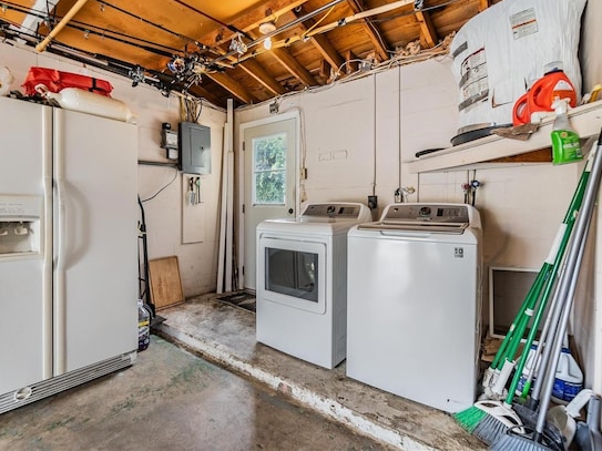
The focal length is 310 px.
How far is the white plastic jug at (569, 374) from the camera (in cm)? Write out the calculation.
Opposite edges: (569, 348), (559, 399)
True span ≈ 26.8 cm
Span in the image = sqrt((569 - 559)^2 + (399 - 348)^2) = 52 px
Depth = focal length * true span / span in the image = 310 * 26.8 / 52 = 159.8 cm
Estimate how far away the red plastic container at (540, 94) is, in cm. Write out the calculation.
Opposite edges: (512, 111), (575, 89)
True span ≈ 30.2 cm
Span in the image = sqrt((575 - 512)^2 + (111 - 89)^2) = 67 px
Depth = focal length * true span / span in the image = 310 * 30.2 / 67 = 139.7 cm
